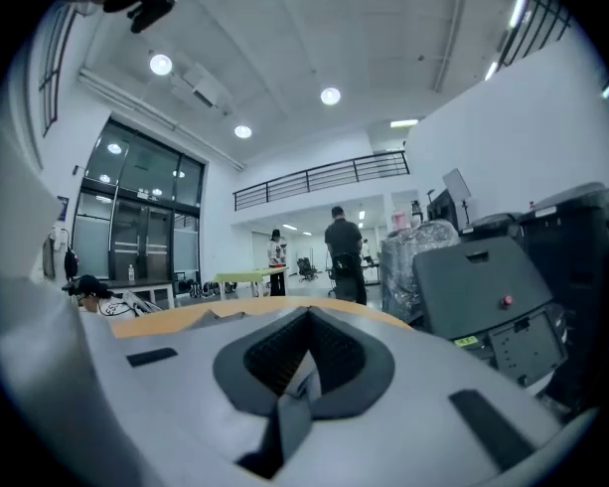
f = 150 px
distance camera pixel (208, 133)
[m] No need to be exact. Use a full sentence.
Pixel (208, 133) sits 4.00 m from the camera.
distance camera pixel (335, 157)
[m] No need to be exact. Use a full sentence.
Pixel (335, 157) sits 4.25 m from the camera.
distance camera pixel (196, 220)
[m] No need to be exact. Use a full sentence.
Pixel (196, 220) sits 4.36 m from the camera.
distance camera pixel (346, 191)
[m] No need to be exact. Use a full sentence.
Pixel (346, 191) sits 3.92 m from the camera.
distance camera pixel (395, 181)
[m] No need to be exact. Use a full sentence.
Pixel (395, 181) sits 3.42 m from the camera.
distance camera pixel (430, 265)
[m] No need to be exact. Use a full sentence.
Pixel (430, 265) sits 0.43 m from the camera.
